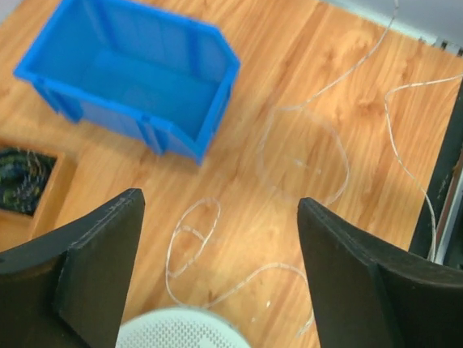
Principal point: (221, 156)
camera frame (x forward, y left, z up): where is the grey perforated spool relative to the fingertip point, in cm?
=> (21.1, 4.7, -15.8)
